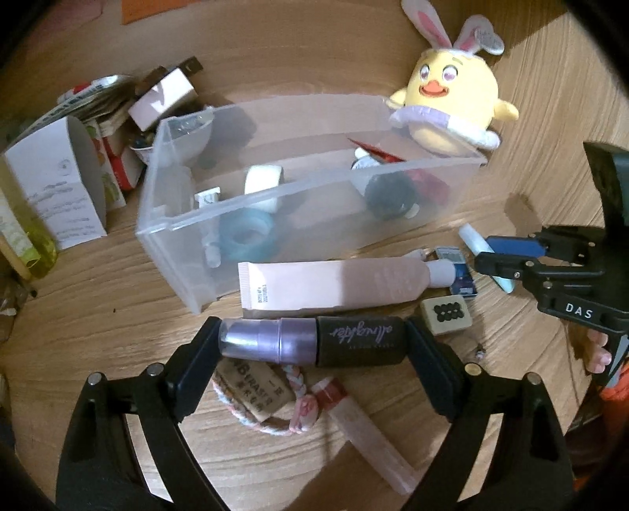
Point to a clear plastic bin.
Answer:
(169, 226)

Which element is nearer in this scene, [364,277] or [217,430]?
[217,430]

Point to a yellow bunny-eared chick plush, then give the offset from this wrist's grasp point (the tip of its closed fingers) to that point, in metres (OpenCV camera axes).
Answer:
[452,106], offset (0.177, -0.225, 0.098)

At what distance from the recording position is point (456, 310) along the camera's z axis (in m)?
0.135

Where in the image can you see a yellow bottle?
[24,236]

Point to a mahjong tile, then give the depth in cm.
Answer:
(445,313), 13.3 cm

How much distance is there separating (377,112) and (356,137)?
0.144 feet

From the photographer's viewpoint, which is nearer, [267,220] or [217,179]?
[267,220]

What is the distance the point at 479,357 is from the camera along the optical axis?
12.7cm

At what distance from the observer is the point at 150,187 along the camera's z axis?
0.322 feet

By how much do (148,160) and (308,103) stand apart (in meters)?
0.183

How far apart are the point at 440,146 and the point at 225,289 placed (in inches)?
9.24

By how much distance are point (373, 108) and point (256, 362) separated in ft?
0.957

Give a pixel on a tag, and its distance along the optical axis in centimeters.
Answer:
(256, 397), 10.4 centimeters

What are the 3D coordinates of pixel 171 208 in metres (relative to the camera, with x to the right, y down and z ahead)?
(-0.090, -0.030, 0.131)

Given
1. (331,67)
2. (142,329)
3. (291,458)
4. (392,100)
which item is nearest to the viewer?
(291,458)

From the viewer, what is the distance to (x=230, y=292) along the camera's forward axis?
0.150m

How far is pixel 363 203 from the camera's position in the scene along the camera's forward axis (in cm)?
13.8

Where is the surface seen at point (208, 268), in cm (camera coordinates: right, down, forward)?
(-5.6, 0.7, 11.9)

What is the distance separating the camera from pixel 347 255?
0.585ft

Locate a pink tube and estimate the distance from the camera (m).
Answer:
(334, 285), 0.136 m

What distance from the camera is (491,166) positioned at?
0.310m

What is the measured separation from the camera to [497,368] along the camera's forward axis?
12.2 centimetres
